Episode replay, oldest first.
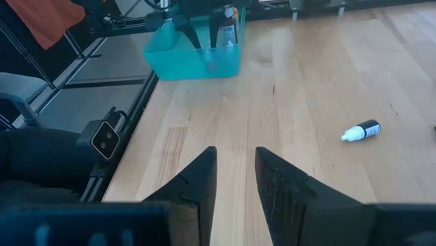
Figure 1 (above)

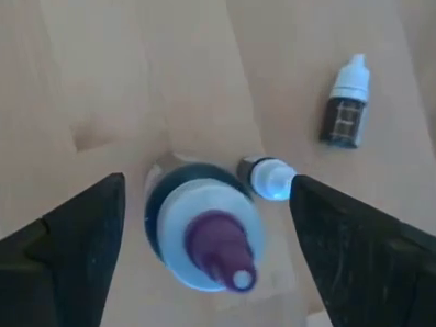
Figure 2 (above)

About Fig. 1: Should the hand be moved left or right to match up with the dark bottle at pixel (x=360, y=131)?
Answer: Right
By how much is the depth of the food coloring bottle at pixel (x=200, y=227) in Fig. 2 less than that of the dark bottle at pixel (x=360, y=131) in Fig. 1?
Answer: 185 millimeters
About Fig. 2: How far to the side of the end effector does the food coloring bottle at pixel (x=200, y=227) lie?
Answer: 3 millimeters left
